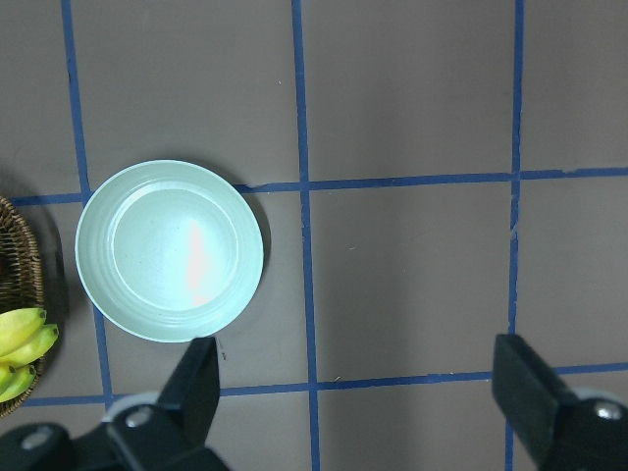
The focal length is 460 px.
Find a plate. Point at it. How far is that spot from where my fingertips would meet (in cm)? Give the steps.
Where the fingertips would meet: at (354, 345), depth: about 15.9 cm
Plate: at (169, 249), depth: about 50.5 cm
Forward = object depth - fingertip depth = 50.5 - 15.9 = 34.6 cm
Right of the fingertips: about -17.9 cm
Down from the fingertips: about -2.1 cm
Distance = sqrt(forward^2 + right^2 + down^2) = sqrt(34.6^2 + (-17.9)^2 + (-2.1)^2) = 39.0 cm
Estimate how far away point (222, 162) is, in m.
0.501
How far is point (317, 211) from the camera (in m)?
0.514
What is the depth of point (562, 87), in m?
0.508
